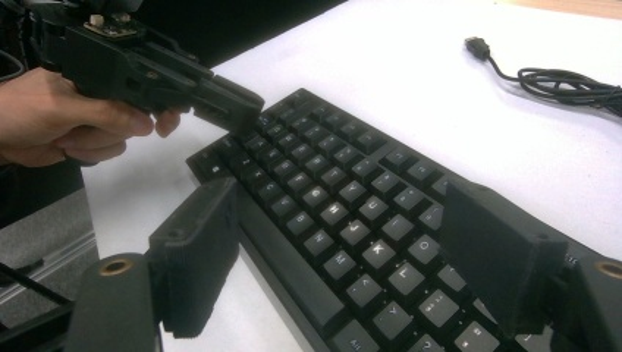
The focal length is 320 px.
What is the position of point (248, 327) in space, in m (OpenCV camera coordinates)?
(-0.034, 0.085, 0.177)

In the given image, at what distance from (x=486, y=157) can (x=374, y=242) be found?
0.11 meters

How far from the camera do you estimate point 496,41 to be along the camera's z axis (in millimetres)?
328

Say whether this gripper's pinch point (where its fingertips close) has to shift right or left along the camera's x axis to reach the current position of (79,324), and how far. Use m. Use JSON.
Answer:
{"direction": "left", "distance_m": 0.046}

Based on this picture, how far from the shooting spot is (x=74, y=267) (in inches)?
41.97

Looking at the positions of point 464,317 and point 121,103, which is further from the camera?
point 121,103

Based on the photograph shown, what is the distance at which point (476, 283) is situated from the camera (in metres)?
0.08

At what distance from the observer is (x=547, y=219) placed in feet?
0.60

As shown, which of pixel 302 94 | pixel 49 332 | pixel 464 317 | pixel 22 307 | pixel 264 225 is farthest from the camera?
pixel 22 307

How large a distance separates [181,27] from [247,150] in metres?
0.30

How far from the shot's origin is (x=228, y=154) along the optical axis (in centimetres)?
25.6

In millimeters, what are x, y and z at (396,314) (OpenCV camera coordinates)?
(40, 64, 146)

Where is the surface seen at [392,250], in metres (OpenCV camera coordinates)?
(0.043, 0.039, 0.167)

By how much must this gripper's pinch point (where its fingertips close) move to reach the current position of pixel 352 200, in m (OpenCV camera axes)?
(0.017, 0.008, 0.083)

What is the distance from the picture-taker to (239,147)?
26.1 cm

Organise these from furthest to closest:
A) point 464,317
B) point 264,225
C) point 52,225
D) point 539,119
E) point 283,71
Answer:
1. point 52,225
2. point 283,71
3. point 539,119
4. point 264,225
5. point 464,317

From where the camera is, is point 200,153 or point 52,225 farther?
point 52,225

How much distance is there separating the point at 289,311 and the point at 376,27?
14.50 inches

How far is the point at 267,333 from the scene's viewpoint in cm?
17.2

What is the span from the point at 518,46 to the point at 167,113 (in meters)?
0.33

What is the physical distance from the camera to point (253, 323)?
0.585 ft

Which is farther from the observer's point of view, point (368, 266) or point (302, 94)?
point (302, 94)

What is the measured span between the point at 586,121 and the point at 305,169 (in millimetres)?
206

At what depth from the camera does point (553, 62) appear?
0.28 meters

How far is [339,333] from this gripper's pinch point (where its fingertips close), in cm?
7.5

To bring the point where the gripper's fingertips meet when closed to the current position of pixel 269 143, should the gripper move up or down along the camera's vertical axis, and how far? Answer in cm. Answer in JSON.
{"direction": "up", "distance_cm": 3.3}

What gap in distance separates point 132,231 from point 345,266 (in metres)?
0.18
